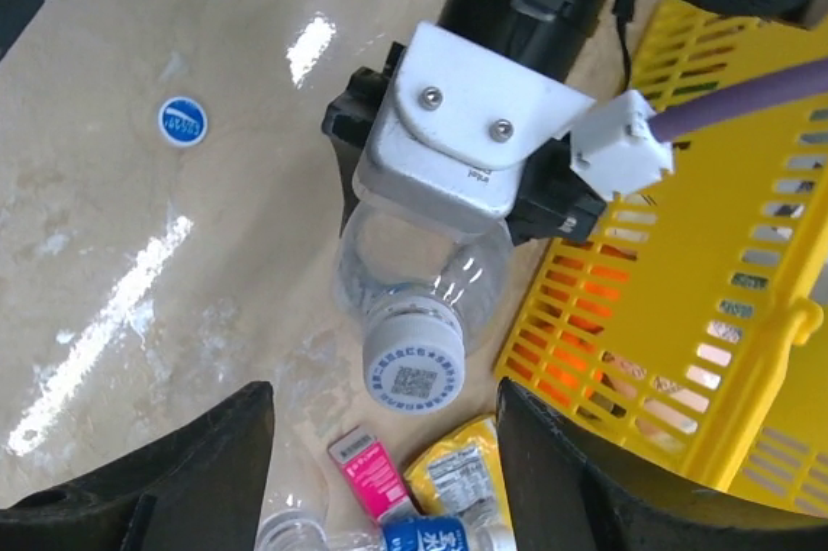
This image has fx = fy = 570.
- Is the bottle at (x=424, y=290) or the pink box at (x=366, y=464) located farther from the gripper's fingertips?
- the pink box
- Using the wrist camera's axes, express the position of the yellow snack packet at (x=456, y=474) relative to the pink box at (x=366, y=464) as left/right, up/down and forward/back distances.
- right by 3.1 inches, down by 0.9 inches and forward by 2.0 inches
